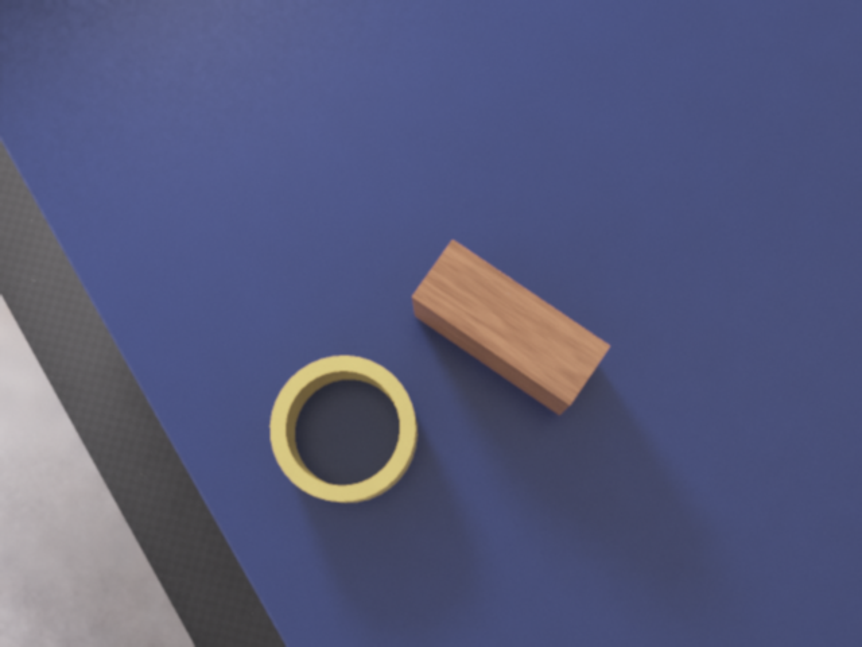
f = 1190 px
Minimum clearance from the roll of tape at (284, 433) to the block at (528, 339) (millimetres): 47mm
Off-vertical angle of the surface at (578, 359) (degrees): 90°
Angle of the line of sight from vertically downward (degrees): 9°
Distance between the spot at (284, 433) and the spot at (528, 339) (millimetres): 172mm
